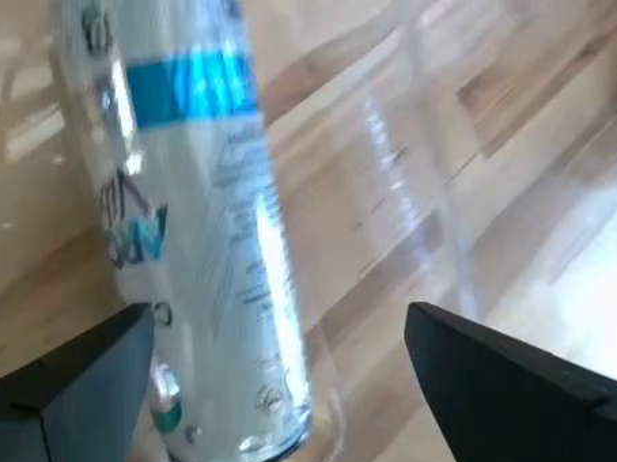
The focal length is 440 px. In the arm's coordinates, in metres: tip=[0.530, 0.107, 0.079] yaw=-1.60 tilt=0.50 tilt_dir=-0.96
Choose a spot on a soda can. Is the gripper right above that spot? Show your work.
Soda can: pixel (196, 231)
Where the gripper would land: (261, 308)
Gap right in the image ≈ -0.018 m
Gap up in the image ≈ 0.021 m
Image right, in the arm's axes = (cos(yaw), sin(yaw)) = (cos(-1.60), sin(-1.60)) = (-0.029, -1.000)
Image up, in the arm's axes = (-sin(yaw), cos(yaw)) = (1.000, -0.029)
Move = gap right × image right + gap up × image up = -0.018 × (-0.029, -1.000) + 0.021 × (1.000, -0.029) = (0.022, 0.017) m
New position = tip + move = (0.530, 0.107) + (0.022, 0.017) = (0.552, 0.124) m
Length of the move = √(0.022² + 0.017²) = 0.028 m
Lined up (within 0.02 m)? 0.028 ≥ 0.02, so no
